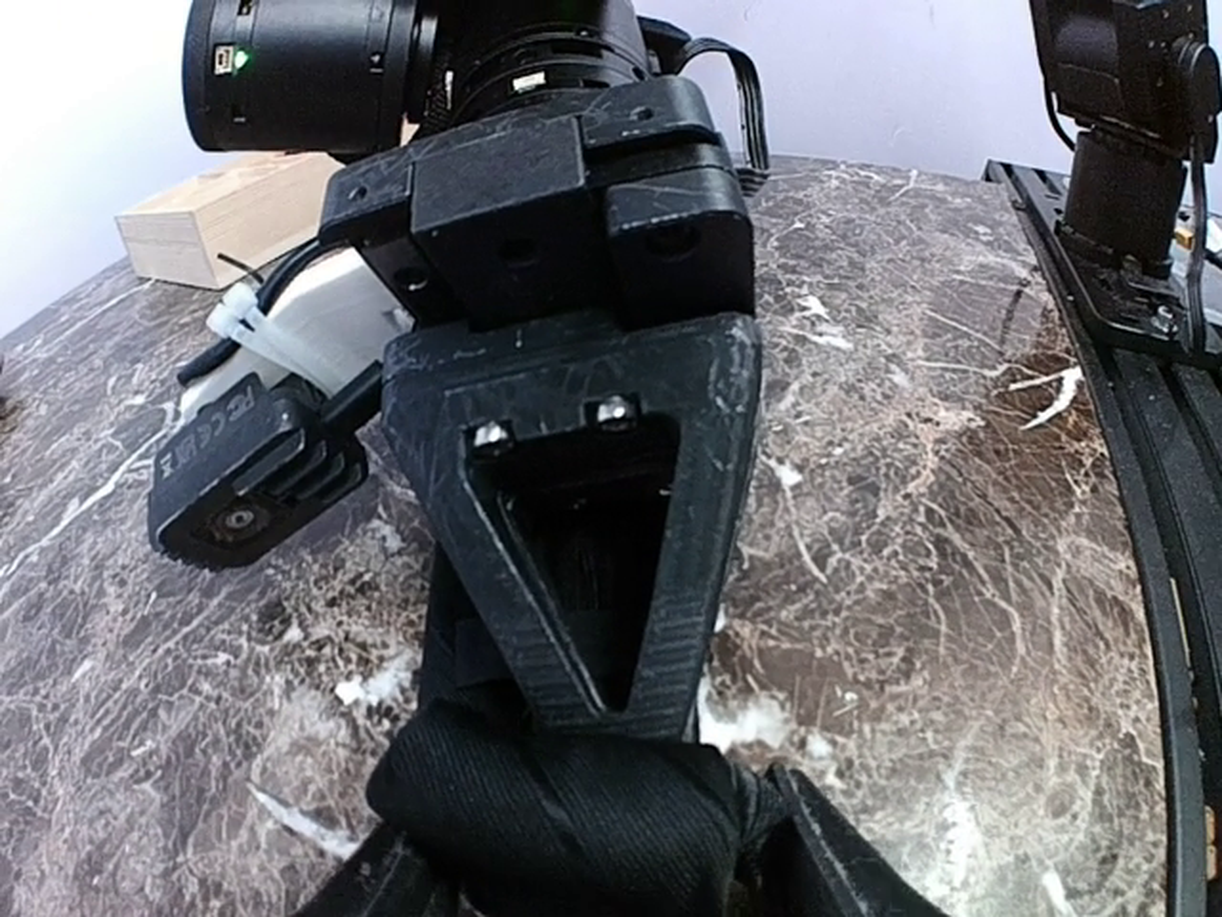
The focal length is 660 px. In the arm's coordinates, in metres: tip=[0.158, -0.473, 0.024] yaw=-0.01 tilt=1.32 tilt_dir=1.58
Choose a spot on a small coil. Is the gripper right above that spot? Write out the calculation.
Small coil: at (554, 812)
Going straight down, the gripper lands at: (619, 841)
Offset right in the picture ≈ -0.004 m
Offset up in the picture ≈ -0.010 m, ignoring height (the point only appears above the landing spot because of the viewpoint)
Picture right, in the arm's axes = (cos(yaw), sin(yaw)) = (cos(-0.01), sin(-0.01)) = (1.000, -0.010)
Picture up, in the arm's axes = (-sin(yaw), cos(yaw)) = (0.010, 1.000)
Move = offset right × picture right + offset up × picture up = -0.004 × (1.000, -0.010) + (-0.010) × (0.010, 1.000) = (-0.004, -0.010) m
New position = tip + move = (0.158, -0.473) + (-0.004, -0.010) = (0.154, -0.483) m
Length of the move = √((-0.004)² + (-0.010)²) = 0.011 m
Lined up (within 0.02 m)? 0.011 < 0.02, so yes
